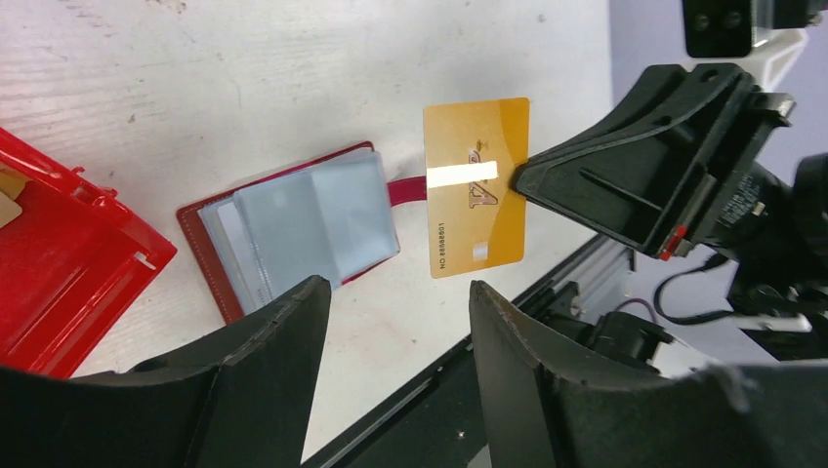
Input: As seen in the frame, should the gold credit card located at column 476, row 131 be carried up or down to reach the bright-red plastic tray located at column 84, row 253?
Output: down
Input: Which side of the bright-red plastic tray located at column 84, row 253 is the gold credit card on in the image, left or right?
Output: right
